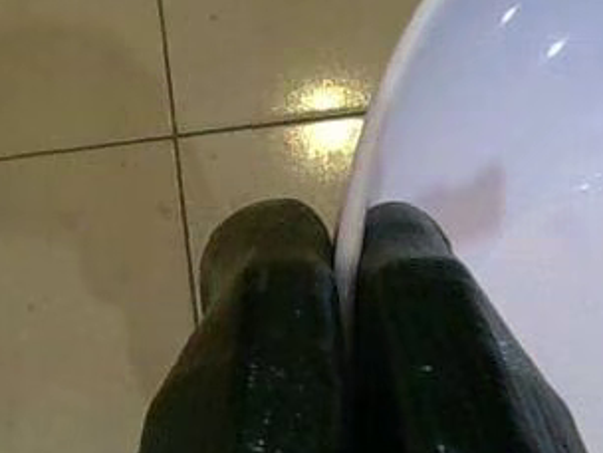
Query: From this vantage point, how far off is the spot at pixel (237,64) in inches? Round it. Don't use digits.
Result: twenty-seven inches
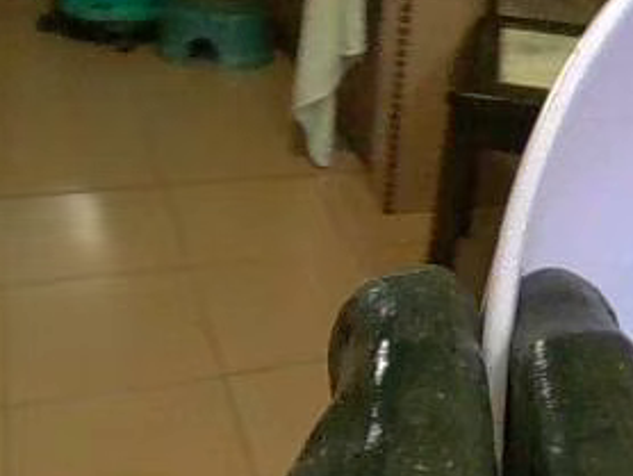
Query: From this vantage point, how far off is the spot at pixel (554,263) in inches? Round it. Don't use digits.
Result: four inches
